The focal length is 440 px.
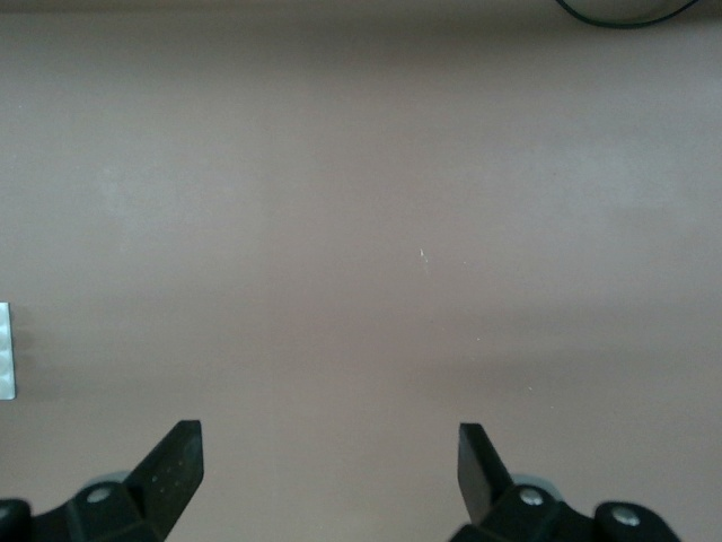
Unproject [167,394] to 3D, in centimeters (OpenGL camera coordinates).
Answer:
(-26.1, -16.2, -57.7)

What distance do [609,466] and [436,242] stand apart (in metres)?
0.402

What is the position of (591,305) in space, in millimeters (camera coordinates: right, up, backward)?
(309, -44, -588)

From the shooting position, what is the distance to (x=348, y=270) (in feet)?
1.877

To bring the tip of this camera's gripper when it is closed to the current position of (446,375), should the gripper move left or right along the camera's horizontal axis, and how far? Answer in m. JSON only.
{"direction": "right", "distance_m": 0.122}

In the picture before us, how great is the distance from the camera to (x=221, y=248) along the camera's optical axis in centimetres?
56.4

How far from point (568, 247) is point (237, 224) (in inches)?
17.19

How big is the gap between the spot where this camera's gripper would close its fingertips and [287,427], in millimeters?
457

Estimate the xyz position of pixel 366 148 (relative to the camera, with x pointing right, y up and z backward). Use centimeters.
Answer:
(0.3, 15.9, -56.0)

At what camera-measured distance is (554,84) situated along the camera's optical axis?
56.2 centimetres

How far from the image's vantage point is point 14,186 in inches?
21.60

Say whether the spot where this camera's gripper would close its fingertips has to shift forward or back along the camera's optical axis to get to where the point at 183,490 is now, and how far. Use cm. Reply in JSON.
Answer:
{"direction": "back", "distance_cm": 2.8}

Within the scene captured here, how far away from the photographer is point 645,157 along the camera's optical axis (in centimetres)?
57.4

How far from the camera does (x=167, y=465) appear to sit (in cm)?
12.3

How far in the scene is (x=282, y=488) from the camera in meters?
0.593

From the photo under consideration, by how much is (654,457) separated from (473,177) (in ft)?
1.540

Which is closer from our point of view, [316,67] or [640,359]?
[316,67]

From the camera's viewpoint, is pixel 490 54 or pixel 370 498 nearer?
pixel 490 54

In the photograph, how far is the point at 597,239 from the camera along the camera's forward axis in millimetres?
581

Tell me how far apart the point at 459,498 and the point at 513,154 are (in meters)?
0.474

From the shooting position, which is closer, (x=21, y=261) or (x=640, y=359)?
(x=21, y=261)

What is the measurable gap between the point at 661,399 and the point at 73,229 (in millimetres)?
822

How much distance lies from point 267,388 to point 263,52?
0.433m

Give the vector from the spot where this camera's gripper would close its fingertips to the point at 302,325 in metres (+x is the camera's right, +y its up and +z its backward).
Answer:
(-0.069, -0.010, -0.412)

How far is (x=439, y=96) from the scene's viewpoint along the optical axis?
1.832 ft
